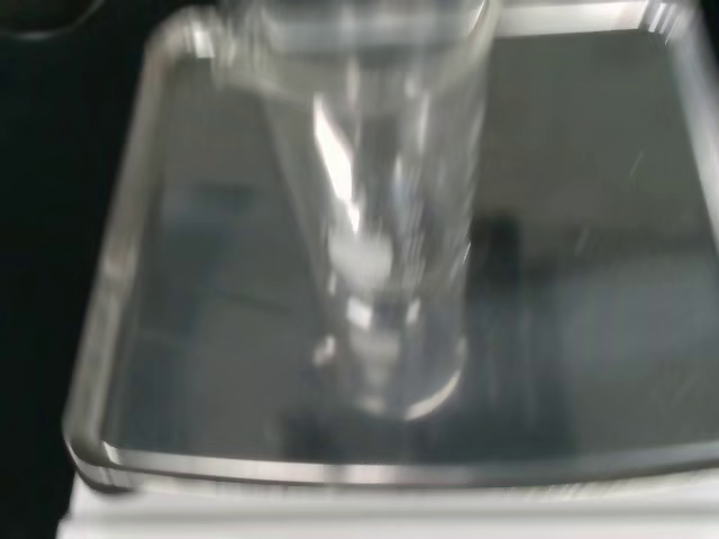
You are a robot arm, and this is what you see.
Operator: camera to the pan @ x=597, y=282 distance pls
Robot: ~0.20 m
Operator: how far away is point x=127, y=235 from the camera in this shot
Robot: ~0.22 m
Operator: Distance between point x=221, y=300 and point x=130, y=176 please
Robot: ~0.06 m
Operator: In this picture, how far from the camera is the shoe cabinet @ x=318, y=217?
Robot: shoe cabinet not found
